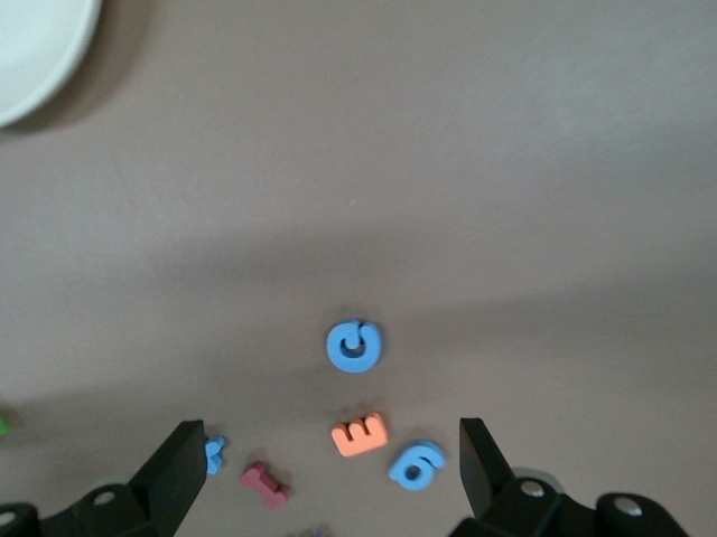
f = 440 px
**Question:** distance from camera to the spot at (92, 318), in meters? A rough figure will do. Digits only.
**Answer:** 0.28

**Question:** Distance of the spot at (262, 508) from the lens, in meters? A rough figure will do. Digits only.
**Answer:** 0.30

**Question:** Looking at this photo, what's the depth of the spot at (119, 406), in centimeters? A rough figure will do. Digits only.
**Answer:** 29

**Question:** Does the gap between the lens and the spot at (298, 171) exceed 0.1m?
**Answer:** yep

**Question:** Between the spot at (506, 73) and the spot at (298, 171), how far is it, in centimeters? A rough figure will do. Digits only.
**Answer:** 12

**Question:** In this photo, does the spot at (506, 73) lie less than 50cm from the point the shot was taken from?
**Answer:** yep

